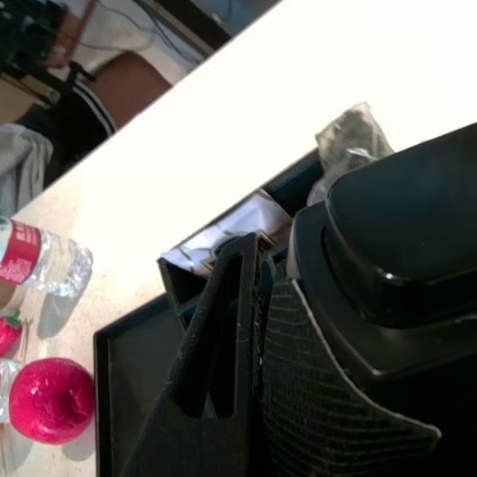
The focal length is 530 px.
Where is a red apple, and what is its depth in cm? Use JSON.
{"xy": [52, 399], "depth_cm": 46.8}
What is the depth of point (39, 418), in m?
0.466
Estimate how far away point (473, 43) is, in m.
0.351
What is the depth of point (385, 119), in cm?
38.3
